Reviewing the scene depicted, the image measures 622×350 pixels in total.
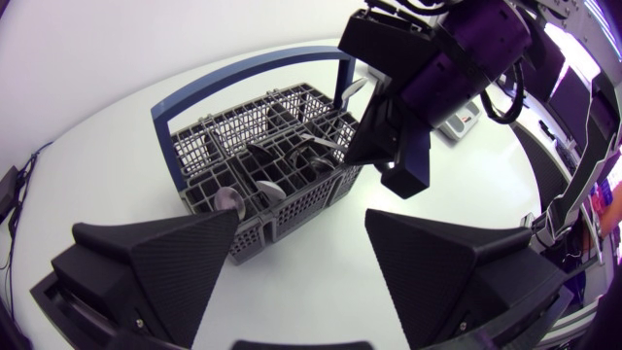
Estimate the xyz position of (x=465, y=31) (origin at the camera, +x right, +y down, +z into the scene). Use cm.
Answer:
(9.6, -7.5, 8.6)

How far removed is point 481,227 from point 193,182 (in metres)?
0.50

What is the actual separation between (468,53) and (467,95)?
0.03 meters

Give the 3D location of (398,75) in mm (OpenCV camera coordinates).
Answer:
(63, -54, 126)

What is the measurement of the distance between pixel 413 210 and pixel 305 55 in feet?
0.99

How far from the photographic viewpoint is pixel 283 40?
0.67 m

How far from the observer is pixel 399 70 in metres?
0.12

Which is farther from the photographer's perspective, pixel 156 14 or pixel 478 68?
pixel 156 14

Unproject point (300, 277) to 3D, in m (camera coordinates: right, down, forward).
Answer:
(-0.001, 0.155, 0.258)

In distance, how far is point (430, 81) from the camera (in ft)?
0.38

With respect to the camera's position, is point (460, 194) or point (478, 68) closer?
point (478, 68)

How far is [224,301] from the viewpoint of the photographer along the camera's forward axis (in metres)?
0.22

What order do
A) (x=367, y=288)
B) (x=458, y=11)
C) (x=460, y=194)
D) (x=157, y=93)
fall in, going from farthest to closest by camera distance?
(x=157, y=93), (x=460, y=194), (x=367, y=288), (x=458, y=11)

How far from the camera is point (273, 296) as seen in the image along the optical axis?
23.9 centimetres

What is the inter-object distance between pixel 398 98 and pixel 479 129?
0.64 m

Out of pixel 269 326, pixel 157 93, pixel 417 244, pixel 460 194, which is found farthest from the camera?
pixel 157 93

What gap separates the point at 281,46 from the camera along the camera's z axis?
2.246 ft

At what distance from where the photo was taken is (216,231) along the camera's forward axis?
0.08 meters

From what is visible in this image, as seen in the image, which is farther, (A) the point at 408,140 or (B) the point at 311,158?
(B) the point at 311,158

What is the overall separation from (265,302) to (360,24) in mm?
300

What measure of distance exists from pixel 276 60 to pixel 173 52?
0.50 metres

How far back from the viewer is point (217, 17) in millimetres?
482

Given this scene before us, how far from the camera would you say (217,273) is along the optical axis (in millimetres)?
81
